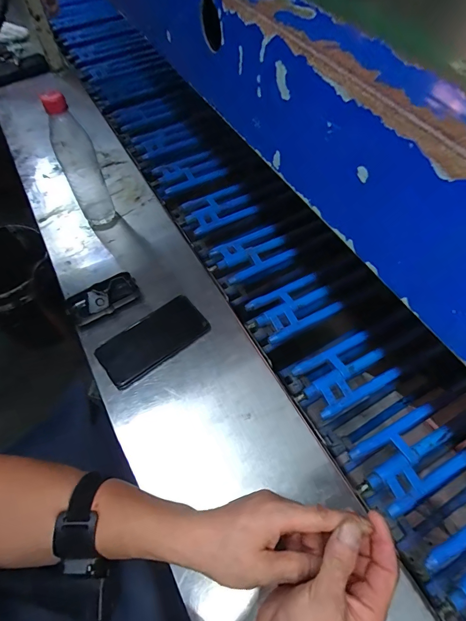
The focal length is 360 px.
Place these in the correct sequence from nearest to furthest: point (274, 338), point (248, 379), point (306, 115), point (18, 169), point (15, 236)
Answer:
point (306, 115) < point (248, 379) < point (274, 338) < point (18, 169) < point (15, 236)

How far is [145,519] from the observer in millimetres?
315

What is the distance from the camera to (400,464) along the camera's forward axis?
18.65 inches

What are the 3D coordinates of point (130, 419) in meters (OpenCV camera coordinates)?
(-0.139, 0.148, 0.485)

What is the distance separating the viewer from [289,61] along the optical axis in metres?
0.18

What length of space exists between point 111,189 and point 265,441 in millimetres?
579

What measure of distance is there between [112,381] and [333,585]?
1.174 feet

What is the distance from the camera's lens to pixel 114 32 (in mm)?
1174

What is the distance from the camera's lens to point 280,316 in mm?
600

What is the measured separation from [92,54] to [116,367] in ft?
3.37

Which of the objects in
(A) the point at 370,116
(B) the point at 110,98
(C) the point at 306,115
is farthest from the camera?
(B) the point at 110,98

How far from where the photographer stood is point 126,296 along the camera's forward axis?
566 mm

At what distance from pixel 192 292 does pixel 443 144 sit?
0.48m

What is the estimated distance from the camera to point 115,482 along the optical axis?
0.35 metres

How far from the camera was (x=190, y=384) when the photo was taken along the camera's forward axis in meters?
0.51

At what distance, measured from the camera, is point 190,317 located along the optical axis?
562mm

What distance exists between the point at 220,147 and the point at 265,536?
0.83 m

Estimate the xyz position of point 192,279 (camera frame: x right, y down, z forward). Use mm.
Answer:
(-67, -51, 591)

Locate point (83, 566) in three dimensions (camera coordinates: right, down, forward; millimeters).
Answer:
(-131, 224, 314)

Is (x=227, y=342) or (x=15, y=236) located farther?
(x=15, y=236)

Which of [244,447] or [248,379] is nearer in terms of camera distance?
[244,447]

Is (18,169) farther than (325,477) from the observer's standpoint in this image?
Yes

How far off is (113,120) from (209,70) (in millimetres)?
834
